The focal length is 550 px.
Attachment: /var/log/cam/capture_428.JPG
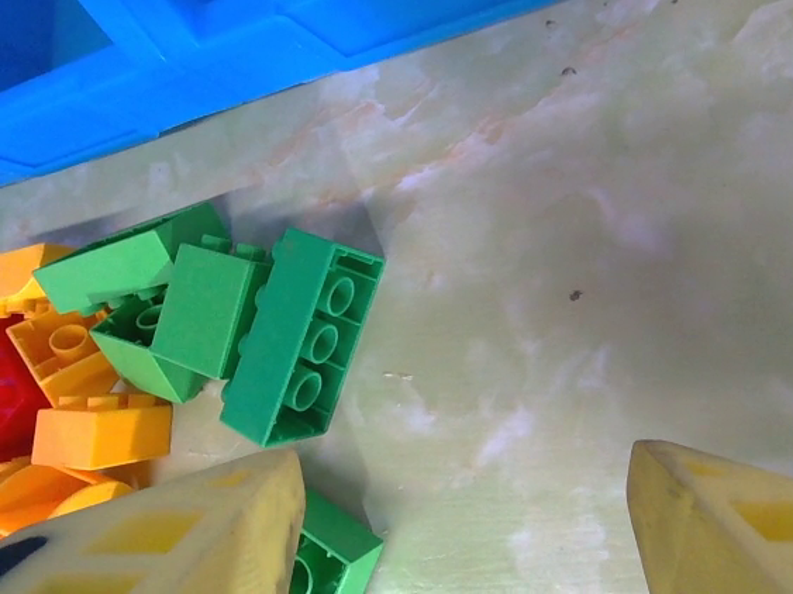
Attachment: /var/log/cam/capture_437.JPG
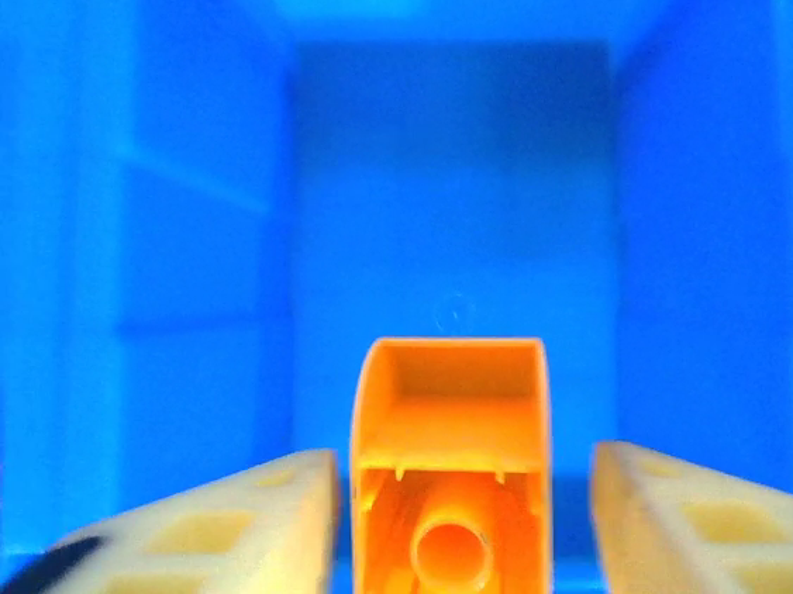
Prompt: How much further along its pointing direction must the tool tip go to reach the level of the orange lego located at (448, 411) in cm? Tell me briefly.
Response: It's 1.6 cm.

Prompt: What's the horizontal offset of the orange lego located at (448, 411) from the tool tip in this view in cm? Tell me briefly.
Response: Should be 0.3 cm to the left.

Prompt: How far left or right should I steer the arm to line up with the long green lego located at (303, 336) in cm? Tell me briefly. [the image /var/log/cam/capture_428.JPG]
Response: Close to 4.6 cm to the left.

